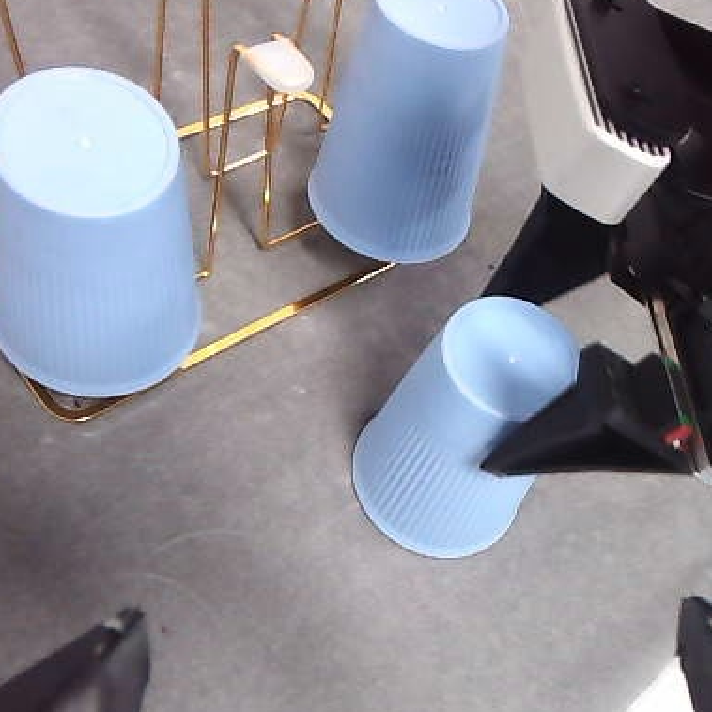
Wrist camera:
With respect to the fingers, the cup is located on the right.
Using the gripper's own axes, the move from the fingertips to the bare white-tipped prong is 2 in left, 3 in up and 9 in forward.
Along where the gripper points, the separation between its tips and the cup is 7 in.
